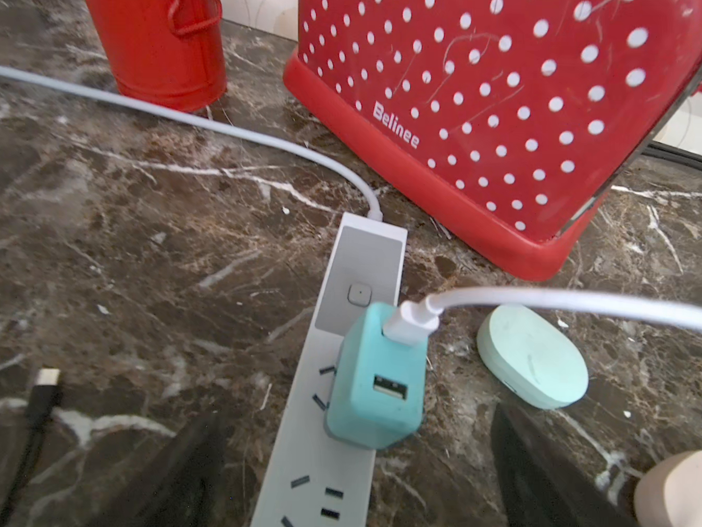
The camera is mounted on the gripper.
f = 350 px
The lateral offset of the teal charger adapter @ (374, 413) from the gripper fingertips is 5 millimeters to the right.
The approach depth from the fingertips to the white power strip @ (318, 473) is about 23 millimeters.
The horizontal and vertical correction to target the white power strip @ (318, 473) is 16 millimeters to the left and 59 millimeters down.
Along where the gripper points, the separation between its tips and the teal charger adapter @ (374, 413) is 16 millimeters.
